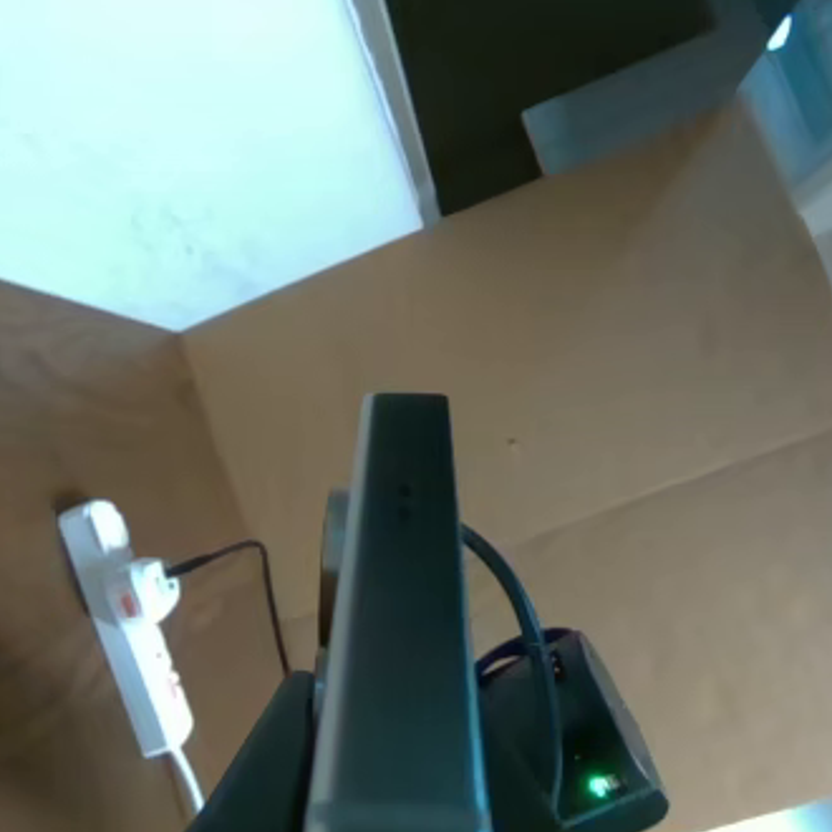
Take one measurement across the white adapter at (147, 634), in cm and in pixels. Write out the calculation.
True span: about 20.7 cm
Endpoints: (96, 499), (186, 737)
Span in the image = sqrt((186 - 96)^2 + (737 - 499)^2) = 254 px
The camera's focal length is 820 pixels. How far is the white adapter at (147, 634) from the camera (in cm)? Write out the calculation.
Distance from the camera = focal length * true span / span in the image = 820 * 20.7 / 254 = 66.8 cm
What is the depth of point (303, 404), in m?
1.06
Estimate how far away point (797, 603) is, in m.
0.96
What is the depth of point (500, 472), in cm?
101.7
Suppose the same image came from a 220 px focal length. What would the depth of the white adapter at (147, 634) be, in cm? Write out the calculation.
Distance from the camera = focal length * true span / span in the image = 220 * 20.7 / 254 = 17.9 cm
